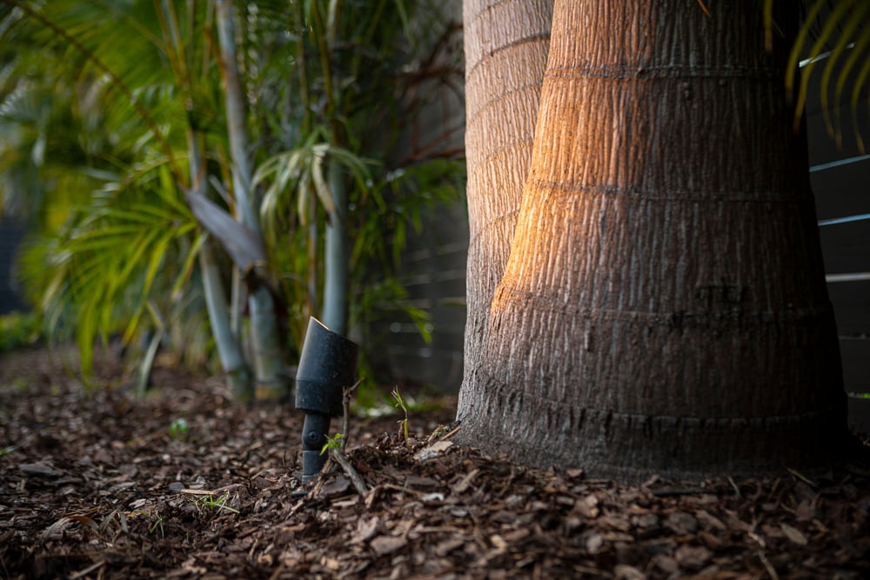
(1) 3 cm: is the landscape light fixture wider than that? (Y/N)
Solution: Y
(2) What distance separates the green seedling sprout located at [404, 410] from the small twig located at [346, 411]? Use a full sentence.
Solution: A straight line from the green seedling sprout located at [404, 410] to the small twig located at [346, 411] would be 6.6 cm long.
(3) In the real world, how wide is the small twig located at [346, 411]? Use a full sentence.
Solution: The small twig located at [346, 411] is approximately 0.8 cm in width.
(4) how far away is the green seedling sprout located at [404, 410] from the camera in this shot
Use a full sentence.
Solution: Relative to the camera, the green seedling sprout located at [404, 410] sits at a depth of 96.8 cm.
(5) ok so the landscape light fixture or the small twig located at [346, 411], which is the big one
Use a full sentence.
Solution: Setting the landscape light fixture against the small twig located at [346, 411], the bigger one is the landscape light fixture.
